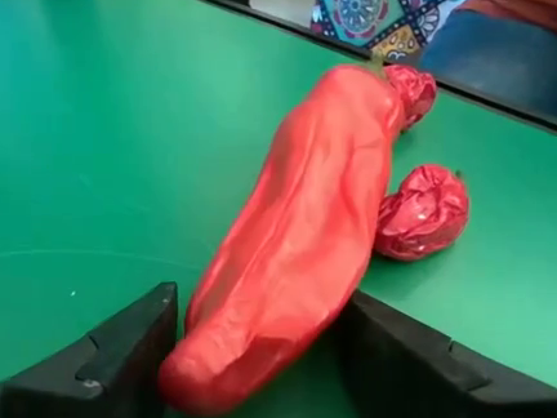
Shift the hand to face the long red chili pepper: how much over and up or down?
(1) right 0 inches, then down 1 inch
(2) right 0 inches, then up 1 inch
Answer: (2)
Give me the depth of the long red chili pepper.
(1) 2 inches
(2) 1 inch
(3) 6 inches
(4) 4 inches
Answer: (4)
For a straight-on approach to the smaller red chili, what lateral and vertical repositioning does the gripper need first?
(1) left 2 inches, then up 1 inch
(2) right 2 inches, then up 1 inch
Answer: (2)
